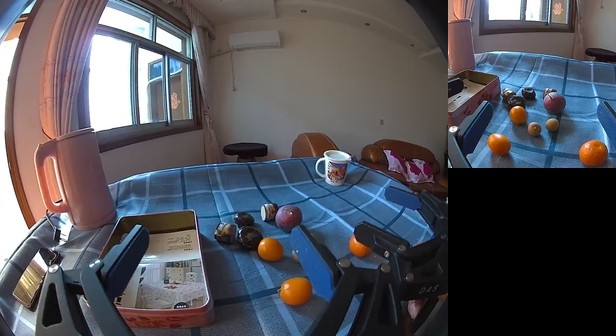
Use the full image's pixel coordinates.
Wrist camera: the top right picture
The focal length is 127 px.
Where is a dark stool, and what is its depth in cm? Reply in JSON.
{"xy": [602, 54], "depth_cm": 191.8}
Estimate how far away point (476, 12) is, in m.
1.04
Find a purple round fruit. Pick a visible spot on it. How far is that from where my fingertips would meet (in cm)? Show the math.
Where the fingertips would meet: at (545, 100), depth ≈ 12.9 cm
Purple round fruit: at (554, 102), depth ≈ 26.4 cm
Forward = object depth - fingertip depth = 26.4 - 12.9 = 13.5 cm
Right of the fingertips ≈ 2.0 cm
Down from the fingertips ≈ 4.2 cm
Total distance = √(forward² + right² + down²) = √(13.5² + 2.0² + 4.2²) = 14.3 cm
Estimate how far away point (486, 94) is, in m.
0.29
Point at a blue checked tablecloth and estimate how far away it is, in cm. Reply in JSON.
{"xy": [584, 88], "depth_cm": 40.2}
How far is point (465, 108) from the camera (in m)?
0.21
